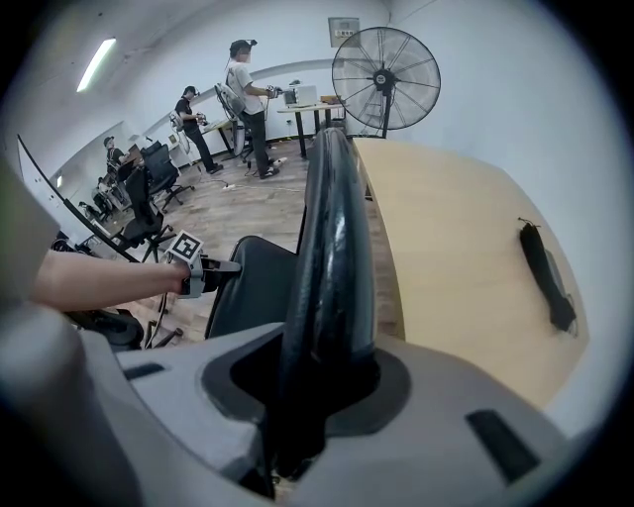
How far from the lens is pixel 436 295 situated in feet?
0.657

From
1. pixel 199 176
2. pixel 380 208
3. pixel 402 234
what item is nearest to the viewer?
pixel 402 234

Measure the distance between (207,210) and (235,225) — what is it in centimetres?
67.0

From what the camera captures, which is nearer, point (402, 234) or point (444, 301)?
point (444, 301)

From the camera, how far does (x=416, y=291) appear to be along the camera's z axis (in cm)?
21.1

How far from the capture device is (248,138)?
7.524 ft

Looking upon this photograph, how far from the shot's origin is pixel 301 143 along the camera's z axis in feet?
6.656

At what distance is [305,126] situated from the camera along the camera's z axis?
8.090 feet

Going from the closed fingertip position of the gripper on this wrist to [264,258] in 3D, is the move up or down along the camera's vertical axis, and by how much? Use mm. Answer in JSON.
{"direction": "up", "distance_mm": 38}

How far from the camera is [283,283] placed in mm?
415

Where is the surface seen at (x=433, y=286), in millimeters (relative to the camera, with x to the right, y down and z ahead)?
(215, 56, 209)

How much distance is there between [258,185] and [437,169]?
77.43 inches

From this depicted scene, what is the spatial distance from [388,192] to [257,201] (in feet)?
5.330

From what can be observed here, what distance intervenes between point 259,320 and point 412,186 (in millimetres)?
555

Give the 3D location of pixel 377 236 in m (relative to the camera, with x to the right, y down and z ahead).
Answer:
(0.597, -0.153, 1.199)

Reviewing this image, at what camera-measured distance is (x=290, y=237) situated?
1.308m

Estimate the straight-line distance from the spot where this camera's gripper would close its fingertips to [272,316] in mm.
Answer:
292

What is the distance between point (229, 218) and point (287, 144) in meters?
2.213

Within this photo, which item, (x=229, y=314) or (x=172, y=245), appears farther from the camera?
(x=229, y=314)

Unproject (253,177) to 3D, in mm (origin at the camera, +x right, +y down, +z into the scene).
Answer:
(-814, -1143, 2025)

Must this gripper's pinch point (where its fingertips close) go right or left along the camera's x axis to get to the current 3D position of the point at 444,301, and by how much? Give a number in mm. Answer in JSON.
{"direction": "right", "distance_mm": 234}

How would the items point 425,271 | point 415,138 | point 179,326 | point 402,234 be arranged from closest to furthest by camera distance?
point 425,271 → point 402,234 → point 179,326 → point 415,138

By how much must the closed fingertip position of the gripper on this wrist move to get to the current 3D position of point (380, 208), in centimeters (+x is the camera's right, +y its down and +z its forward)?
(17.5, -15.8, 21.0)

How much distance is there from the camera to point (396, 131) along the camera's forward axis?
1.815 m

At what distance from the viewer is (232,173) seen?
2.237 m

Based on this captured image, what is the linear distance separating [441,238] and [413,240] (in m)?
0.072

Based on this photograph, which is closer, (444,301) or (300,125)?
(444,301)
